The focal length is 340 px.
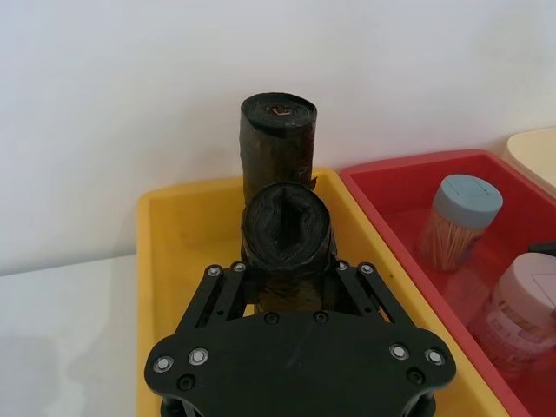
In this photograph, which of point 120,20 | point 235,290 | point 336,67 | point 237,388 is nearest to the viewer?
point 237,388

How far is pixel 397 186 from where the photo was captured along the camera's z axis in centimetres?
37.9

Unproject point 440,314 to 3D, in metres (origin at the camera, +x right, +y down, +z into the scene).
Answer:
(0.108, 0.069, 0.224)

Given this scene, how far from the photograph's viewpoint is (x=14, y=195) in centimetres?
29.1

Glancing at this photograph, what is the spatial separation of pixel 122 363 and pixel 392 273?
0.218 metres

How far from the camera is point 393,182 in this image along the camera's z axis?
0.374 m

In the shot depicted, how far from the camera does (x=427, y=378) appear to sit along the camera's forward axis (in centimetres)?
9.3

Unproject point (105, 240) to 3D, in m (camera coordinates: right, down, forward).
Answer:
(-0.174, 0.031, 0.345)

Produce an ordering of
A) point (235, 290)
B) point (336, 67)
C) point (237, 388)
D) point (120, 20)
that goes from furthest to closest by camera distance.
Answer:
point (336, 67) > point (120, 20) > point (235, 290) > point (237, 388)

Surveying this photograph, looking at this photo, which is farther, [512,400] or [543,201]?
[543,201]

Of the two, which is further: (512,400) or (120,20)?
(120,20)

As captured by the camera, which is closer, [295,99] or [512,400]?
[512,400]

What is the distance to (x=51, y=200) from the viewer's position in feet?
0.996

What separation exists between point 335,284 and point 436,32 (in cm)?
26.1

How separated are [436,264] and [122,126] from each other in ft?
1.048

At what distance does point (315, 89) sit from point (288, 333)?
0.805 feet

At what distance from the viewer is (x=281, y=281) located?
0.494ft

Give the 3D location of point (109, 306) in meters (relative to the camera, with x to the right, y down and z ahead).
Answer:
(-0.149, 0.085, 0.301)

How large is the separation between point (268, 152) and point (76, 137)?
6.75 inches

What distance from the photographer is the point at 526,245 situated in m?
0.355

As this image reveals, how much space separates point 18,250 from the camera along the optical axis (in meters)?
0.324

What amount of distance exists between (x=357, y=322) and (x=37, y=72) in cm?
26.7

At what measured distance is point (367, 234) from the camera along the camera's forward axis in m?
0.279
